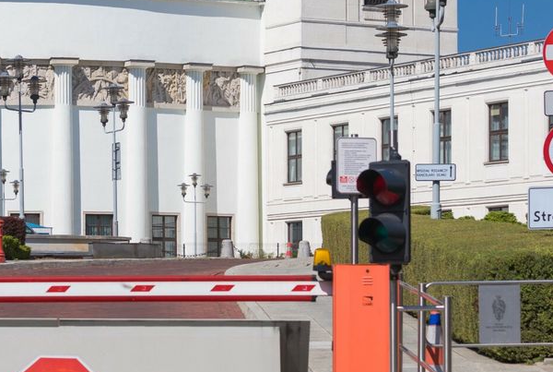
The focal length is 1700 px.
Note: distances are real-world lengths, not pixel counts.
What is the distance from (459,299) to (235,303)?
12.2 metres

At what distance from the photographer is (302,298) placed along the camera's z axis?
1402 centimetres

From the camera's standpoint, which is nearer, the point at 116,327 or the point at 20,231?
the point at 116,327

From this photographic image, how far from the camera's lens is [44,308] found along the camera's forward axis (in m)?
28.5

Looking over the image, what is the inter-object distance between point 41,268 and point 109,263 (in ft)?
15.6

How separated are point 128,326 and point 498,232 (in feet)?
38.4

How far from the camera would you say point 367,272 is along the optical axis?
14.2m

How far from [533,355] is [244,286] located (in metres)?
5.96

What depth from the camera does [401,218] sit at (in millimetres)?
13487

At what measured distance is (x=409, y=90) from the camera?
242 ft

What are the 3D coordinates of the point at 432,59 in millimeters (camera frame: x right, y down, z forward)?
(6985, -5660, 76630)

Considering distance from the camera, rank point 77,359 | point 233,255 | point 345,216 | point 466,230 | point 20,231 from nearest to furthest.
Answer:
1. point 77,359
2. point 466,230
3. point 345,216
4. point 20,231
5. point 233,255

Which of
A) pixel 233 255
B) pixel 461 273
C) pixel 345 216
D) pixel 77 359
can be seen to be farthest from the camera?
pixel 233 255

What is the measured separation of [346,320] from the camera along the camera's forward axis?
1418 cm

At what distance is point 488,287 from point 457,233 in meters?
8.83

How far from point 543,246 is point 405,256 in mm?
5946

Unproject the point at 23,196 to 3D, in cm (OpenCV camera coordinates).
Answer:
(-1044, 43, 6986)

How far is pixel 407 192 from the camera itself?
44.3 ft

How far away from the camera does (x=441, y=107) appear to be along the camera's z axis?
71.6 meters

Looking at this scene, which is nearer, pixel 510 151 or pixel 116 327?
pixel 116 327

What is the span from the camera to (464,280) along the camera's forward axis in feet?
65.1

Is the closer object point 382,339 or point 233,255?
point 382,339

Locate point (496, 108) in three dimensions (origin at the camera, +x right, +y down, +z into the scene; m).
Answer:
(8.80, -3.12, 68.89)
